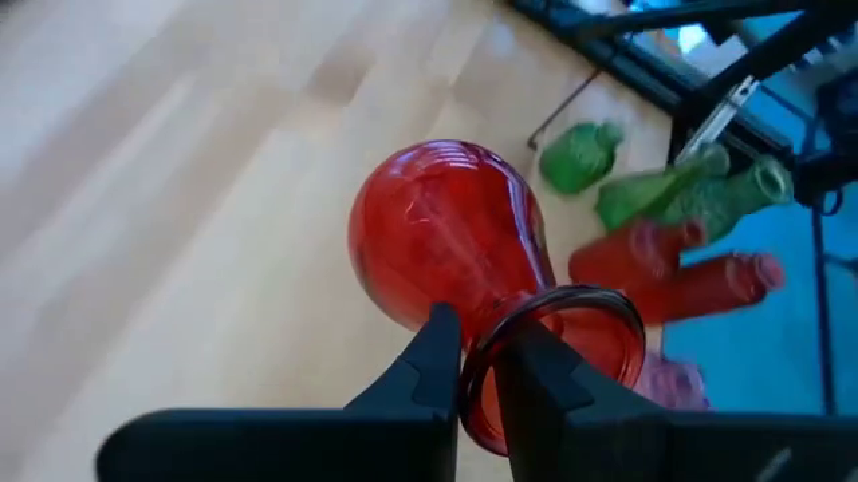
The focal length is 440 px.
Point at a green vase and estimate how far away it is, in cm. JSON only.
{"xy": [577, 159], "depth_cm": 44.1}
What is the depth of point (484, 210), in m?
0.127
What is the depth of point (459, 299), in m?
0.114
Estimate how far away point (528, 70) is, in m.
0.591
